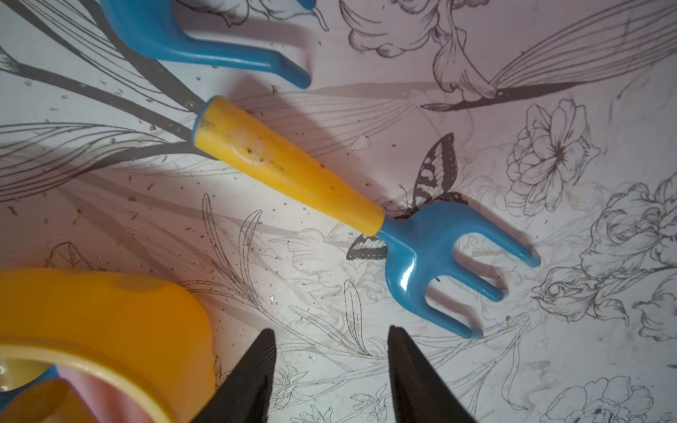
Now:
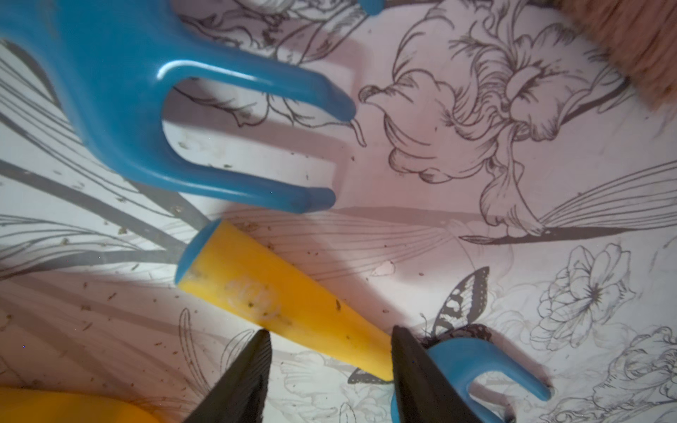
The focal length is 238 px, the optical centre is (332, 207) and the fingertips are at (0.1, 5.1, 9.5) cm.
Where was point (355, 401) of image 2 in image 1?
[356, 277]
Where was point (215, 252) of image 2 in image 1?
[218, 109]
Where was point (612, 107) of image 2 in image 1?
out of view
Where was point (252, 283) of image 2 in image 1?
[249, 134]
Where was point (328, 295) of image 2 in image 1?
[313, 159]
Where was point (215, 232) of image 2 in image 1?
[218, 99]
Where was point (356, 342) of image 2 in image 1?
[340, 192]
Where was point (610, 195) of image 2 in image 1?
[552, 50]
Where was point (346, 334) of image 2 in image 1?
[330, 185]
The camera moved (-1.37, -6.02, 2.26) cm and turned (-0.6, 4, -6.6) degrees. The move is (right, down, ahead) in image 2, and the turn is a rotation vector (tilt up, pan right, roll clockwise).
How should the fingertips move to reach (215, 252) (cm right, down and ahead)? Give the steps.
Same point in image 1: (218, 109)
Lens distortion: small
Without the rotation = (218, 109) rotated by (0.6, -4, 6.6) degrees = (209, 89)
Disparity in y = 89 - 252 = -163 px
Pixels from centre = 89 - 207 = -118 px
Depth = (focal length * move down - pixels from centre * move ahead) / disparity = (238 * (-6.02) - (-118) * 2.26) / (-163) = (-1432.76 - (-266.68)) / (-163) = -1166.08 / (-163) = 7.2 cm
Right of the camera = (x - centre x) * depth / focal length = (215 - 332) * 7.2 / 238 = -3.5 cm
Down from the camera = (y - centre y) * depth / focal length = (252 - 207) * 7.2 / 238 = 1.4 cm
Offset = (right, down, depth) - fingertips = (-3.5, 1.4, 7.2) - (0.1, 5.1, 9.5) = (-3.6, -3.7, -2.3) cm
Between the fingers? no
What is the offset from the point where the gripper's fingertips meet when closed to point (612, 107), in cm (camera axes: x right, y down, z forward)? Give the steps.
Same point in image 1: out of view, so can't triangulate
Estimated depth: about 9.8 cm
Right of the camera: about 11.5 cm
Down from the camera: about -3.8 cm
Offset = (right, down, depth) - fingertips = (11.5, -3.8, 9.8) - (0.1, 5.1, 9.5) = (11.4, -8.9, 0.3) cm
Between the fingers? no
